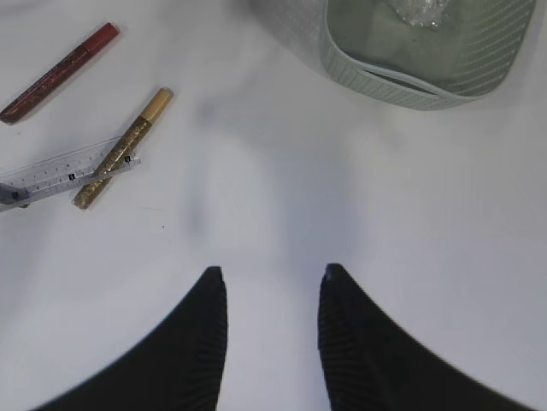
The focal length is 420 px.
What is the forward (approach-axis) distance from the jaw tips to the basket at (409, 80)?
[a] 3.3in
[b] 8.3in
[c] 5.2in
b
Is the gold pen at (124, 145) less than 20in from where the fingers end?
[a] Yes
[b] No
a
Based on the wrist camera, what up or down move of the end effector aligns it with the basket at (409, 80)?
0.7in up
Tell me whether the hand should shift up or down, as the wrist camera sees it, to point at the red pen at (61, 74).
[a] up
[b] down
a
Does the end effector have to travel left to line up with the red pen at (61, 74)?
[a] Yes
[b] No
a
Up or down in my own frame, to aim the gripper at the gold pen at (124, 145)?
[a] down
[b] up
a
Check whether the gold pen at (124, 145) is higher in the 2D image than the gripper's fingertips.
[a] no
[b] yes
b
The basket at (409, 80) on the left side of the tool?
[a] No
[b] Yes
a
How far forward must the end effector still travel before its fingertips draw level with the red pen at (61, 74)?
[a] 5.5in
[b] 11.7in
b
